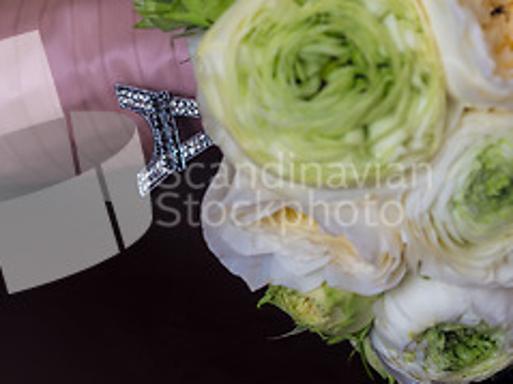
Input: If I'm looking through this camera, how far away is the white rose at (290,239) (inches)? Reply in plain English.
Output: The white rose at (290,239) sits 23.2 in from the camera.
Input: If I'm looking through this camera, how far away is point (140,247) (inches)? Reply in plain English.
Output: Point (140,247) sits 28.3 in from the camera.
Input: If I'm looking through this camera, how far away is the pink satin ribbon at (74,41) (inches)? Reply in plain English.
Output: The pink satin ribbon at (74,41) sits 28.9 in from the camera.
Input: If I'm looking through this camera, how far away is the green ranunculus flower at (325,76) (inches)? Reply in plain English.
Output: The green ranunculus flower at (325,76) sits 21.4 in from the camera.
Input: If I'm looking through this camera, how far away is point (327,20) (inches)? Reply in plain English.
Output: Point (327,20) sits 21.4 in from the camera.
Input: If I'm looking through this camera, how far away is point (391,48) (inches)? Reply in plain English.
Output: Point (391,48) sits 21.2 in from the camera.
